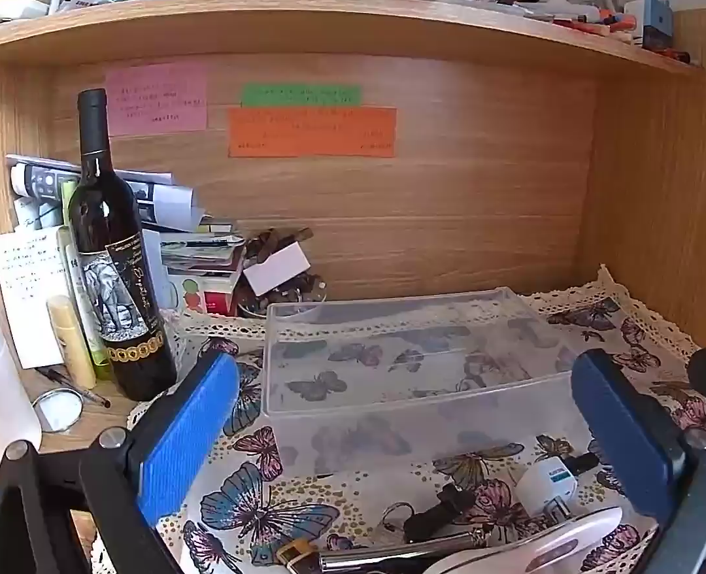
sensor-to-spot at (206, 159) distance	45.4 cm
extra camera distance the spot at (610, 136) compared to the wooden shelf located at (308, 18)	21.3 cm
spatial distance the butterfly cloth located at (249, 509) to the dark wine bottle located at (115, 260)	22.2 cm
